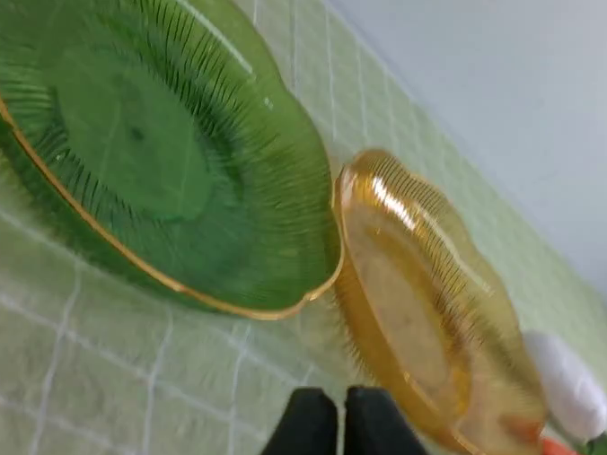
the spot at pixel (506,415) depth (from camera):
591 millimeters
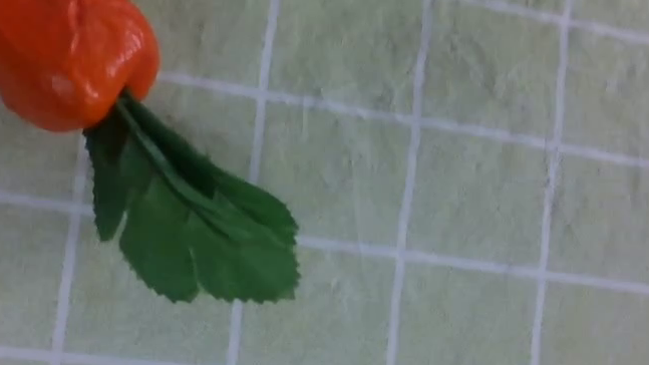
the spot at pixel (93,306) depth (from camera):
235 millimeters
